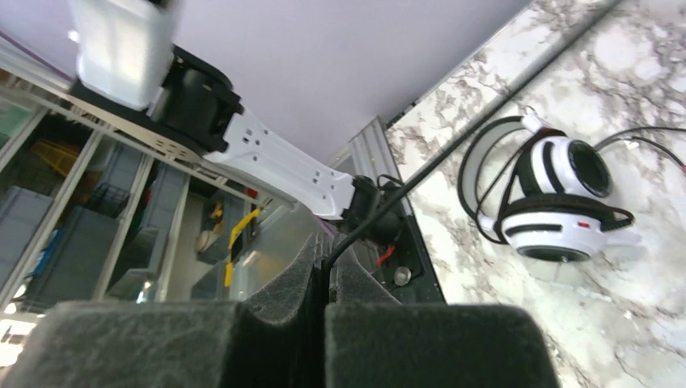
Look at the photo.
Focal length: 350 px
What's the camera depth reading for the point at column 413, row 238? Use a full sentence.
Along the camera's viewing axis, the point at column 413, row 238 is 56.2cm out.
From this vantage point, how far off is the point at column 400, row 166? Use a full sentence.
Along the camera's viewing axis, the point at column 400, row 166 is 66.6cm out.
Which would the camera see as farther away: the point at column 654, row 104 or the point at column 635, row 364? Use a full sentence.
Comparing how far the point at column 654, row 104 and the point at column 635, row 364 are from the camera, the farther is the point at column 654, row 104.
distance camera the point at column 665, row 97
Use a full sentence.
From the lens, the point at column 665, row 97 is about 38.8cm away.
